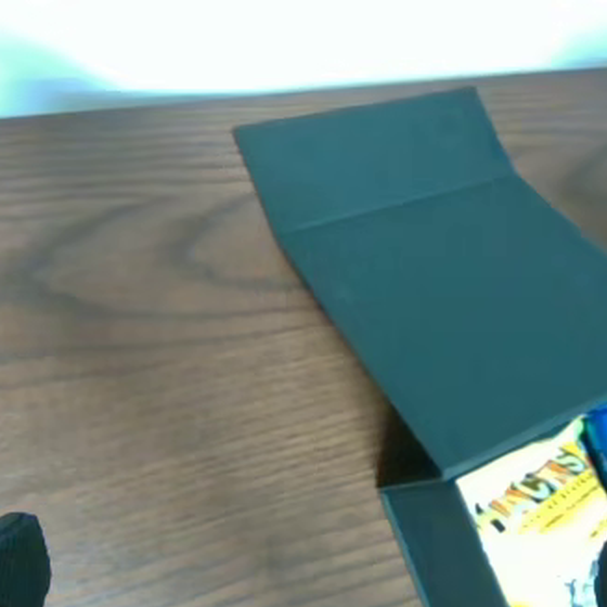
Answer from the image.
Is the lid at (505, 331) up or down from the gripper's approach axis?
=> The gripper should go down.
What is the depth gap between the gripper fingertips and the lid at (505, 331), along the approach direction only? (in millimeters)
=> Something like 236 millimeters.
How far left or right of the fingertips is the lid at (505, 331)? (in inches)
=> 4.2 inches to the right, more or less.
